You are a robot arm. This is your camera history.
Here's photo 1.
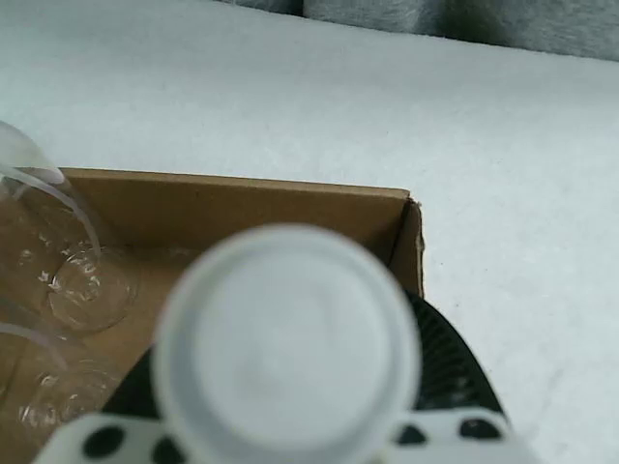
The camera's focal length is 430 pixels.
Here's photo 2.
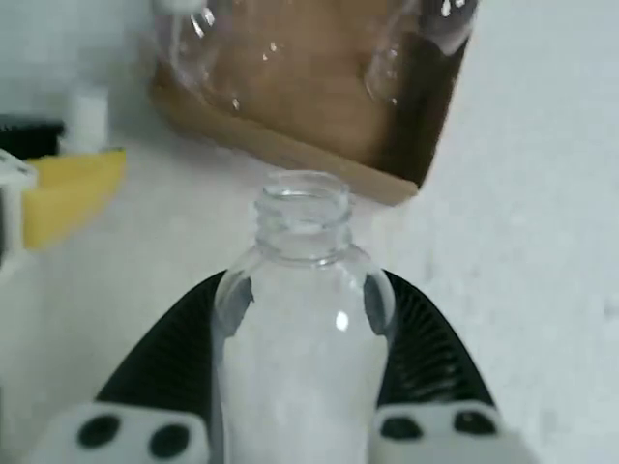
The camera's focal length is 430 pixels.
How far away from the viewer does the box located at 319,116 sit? 30.4 cm
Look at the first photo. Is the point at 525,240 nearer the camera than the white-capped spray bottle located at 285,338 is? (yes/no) no
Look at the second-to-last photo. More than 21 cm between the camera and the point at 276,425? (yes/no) no
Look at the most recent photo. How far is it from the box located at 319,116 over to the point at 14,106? 20.3 cm
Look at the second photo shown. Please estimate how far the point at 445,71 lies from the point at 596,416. 24.7 cm
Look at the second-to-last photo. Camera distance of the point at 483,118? 25.1 cm
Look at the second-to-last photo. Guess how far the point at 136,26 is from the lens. 29.1 cm
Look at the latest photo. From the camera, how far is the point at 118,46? 30.5 cm
